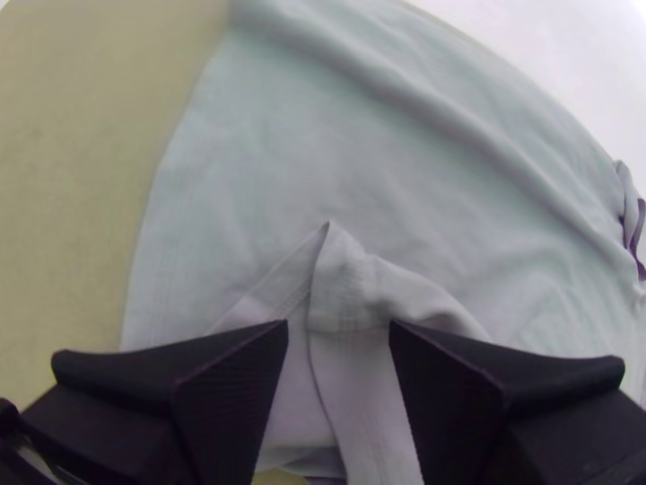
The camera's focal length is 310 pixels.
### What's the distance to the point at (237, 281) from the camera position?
Roughly 12.0cm.

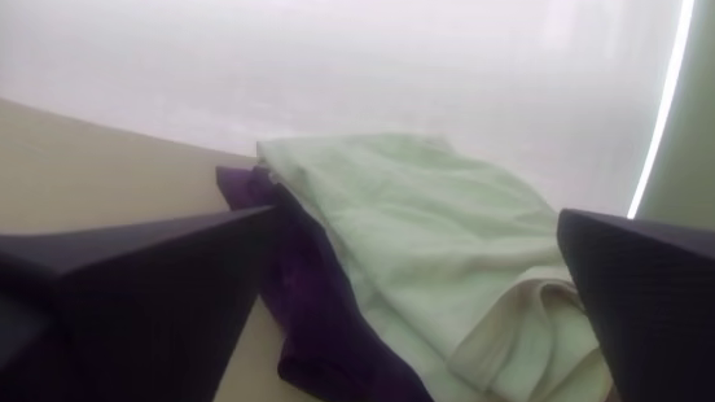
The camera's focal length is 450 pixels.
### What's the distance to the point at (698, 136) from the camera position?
Roughly 57.5cm.

